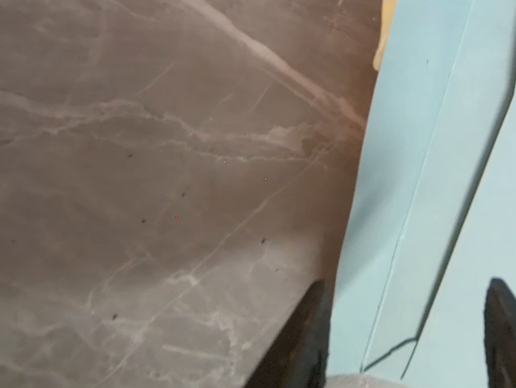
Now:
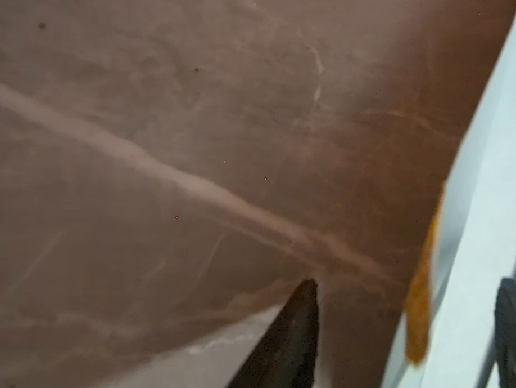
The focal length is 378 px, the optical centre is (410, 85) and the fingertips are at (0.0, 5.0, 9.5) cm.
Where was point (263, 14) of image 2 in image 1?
out of view
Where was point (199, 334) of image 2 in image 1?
[247, 149]
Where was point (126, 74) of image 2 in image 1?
out of view
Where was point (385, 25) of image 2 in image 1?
out of view
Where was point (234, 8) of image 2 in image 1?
out of view
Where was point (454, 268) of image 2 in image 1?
[430, 143]
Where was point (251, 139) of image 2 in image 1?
[295, 24]
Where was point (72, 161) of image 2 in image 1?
[188, 20]
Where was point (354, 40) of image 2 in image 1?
out of view
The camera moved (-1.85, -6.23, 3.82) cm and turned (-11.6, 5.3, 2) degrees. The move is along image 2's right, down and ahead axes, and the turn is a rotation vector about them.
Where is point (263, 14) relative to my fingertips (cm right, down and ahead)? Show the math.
Same point in image 1: out of view, so can't triangulate
Depth by eye ≈ 9.7 cm
Right of the camera = (x - centre x) * depth / focal length = (263 - 410) * 9.7 / 378 = -3.8 cm
Down from the camera = (y - centre y) * depth / focal length = (14 - 85) * 9.7 / 378 = -1.8 cm
From the fingertips = (right, down, depth) - fingertips = (-3.8, -1.8, 9.7) - (0.0, 5.0, 9.5) = (-3.8, -6.8, 0.2) cm
Would the fingertips close on that exact spot? no
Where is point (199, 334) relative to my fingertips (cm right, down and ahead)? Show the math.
Same point in image 1: (247, 149)
Lens distortion: small
Without the rotation = (247, 149) rotated by (11.6, -5.3, -2) degrees = (208, 79)
Shift in y = 79 - 334 = -255 px
Pixels from centre = 79 - 85 = -6 px
Depth = (focal length * move down - pixels from centre * move ahead) / shift = (378 * (-6.23) - (-6) * 3.82) / (-255) = (-2354.94 - (-22.92)) / (-255) = -2332.02 / (-255) = 9.1 cm
Right of the camera ≈ -5.1 cm
Down from the camera ≈ 5.6 cm
From the fingertips = (right, down, depth) - fingertips = (-5.1, 5.6, 9.1) - (0.0, 5.0, 9.5) = (-5.1, 0.6, -0.4) cm
Would the fingertips close on that exact spot? no
